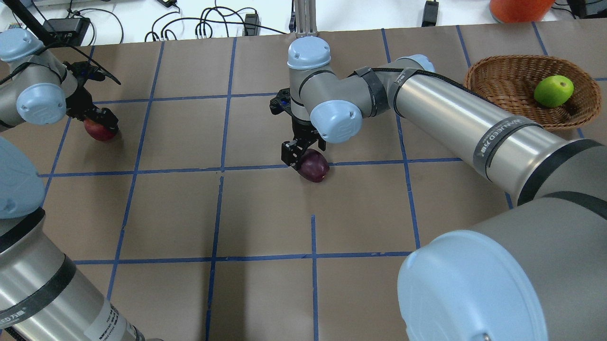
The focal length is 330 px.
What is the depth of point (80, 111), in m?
0.810
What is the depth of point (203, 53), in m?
1.073
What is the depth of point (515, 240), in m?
0.225
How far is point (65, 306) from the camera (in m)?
0.390
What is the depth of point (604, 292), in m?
0.200
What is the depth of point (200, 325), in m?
0.738
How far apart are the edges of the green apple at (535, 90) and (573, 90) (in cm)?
8.1
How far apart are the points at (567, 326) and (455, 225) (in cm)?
64.0
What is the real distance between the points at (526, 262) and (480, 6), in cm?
127.6
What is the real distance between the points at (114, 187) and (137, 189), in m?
0.068
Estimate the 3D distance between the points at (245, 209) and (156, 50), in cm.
64.7
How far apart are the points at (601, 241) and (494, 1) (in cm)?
121.3
